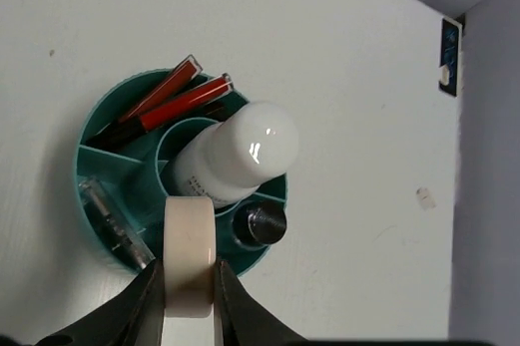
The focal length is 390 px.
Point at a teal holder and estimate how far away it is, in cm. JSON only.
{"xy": [129, 174], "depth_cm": 26.2}
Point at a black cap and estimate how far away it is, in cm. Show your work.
Pixel: (260, 224)
Edges: (233, 223), (285, 223)
Size in the image = 285 - 233 = 52 px
Physical size ≈ 3.4 cm
Distance from the camera = focal length × physical size / size in the image = 390 × 3.4 / 52 = 25.5 cm
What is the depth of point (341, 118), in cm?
44.0
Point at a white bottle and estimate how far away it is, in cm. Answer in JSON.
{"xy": [240, 153], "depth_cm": 17.4}
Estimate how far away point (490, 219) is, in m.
0.473
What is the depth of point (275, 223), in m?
0.251
